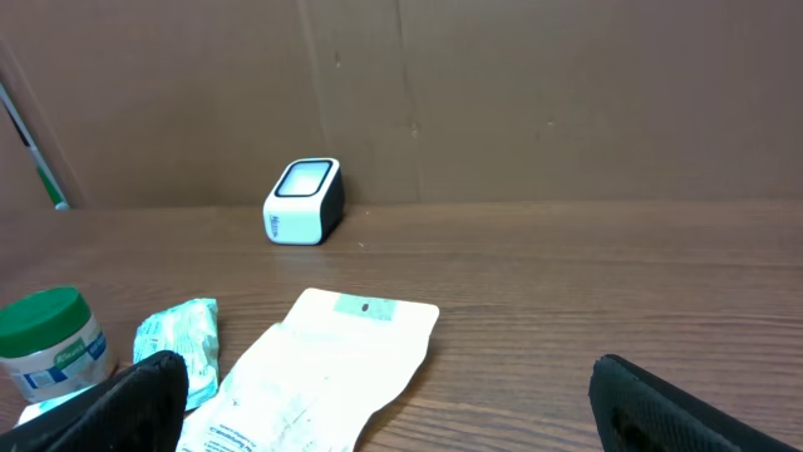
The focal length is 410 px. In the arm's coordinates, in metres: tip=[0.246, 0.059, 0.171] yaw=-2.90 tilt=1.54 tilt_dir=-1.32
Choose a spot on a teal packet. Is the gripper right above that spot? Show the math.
Teal packet: pixel (176, 337)
Going straight down, the gripper lands: below the picture
Error right in the picture ≈ -0.225 m
Error up in the picture ≈ 0.213 m
Picture right, in the arm's axes = (cos(yaw), sin(yaw)) = (cos(-2.90), sin(-2.90)) = (-0.971, -0.239)
Picture up, in the arm's axes = (-sin(yaw), cos(yaw)) = (0.239, -0.971)
Move = error right * picture right + error up * picture up = -0.225 * (-0.971, -0.239) + 0.213 * (0.239, -0.971) = (0.269, -0.153) m
Target = tip + move = (0.246, 0.059) + (0.269, -0.153) = (0.515, -0.094) m
Distance to move = sqrt(0.269^2 + (-0.153)^2) = 0.309 m
Lined up (within 0.02 m)? 0.309 >= 0.02, so no
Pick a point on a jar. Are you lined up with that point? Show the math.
Jar: pixel (50, 342)
Going straight down, the gripper lands: below the picture
Error right in the picture ≈ -0.298 m
Error up in the picture ≈ 0.177 m
Picture right, in the arm's axes = (cos(yaw), sin(yaw)) = (cos(-2.90), sin(-2.90)) = (-0.971, -0.239)
Picture up, in the arm's axes = (-sin(yaw), cos(yaw)) = (0.239, -0.971)
Move = error right * picture right + error up * picture up = -0.298 * (-0.971, -0.239) + 0.177 * (0.239, -0.971) = (0.332, -0.101) m
Target = tip + move = (0.246, 0.059) + (0.332, -0.101) = (0.578, -0.042) m
Distance to move = sqrt(0.332^2 + (-0.101)^2) = 0.347 m
Lined up (within 0.02 m)? 0.347 >= 0.02, so no
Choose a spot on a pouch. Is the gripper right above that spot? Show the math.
Pouch: pixel (314, 376)
Going straight down, the gripper lands: below the picture
Error right in the picture ≈ -0.087 m
Error up in the picture ≈ 0.161 m
Picture right, in the arm's axes = (cos(yaw), sin(yaw)) = (cos(-2.90), sin(-2.90)) = (-0.971, -0.239)
Picture up, in the arm's axes = (-sin(yaw), cos(yaw)) = (0.239, -0.971)
Move = error right * picture right + error up * picture up = -0.087 * (-0.971, -0.239) + 0.161 * (0.239, -0.971) = (0.123, -0.136) m
Target = tip + move = (0.246, 0.059) + (0.123, -0.136) = (0.369, -0.077) m
Distance to move = sqrt(0.123^2 + (-0.136)^2) = 0.183 m
Lined up (within 0.02 m)? 0.183 >= 0.02, so no
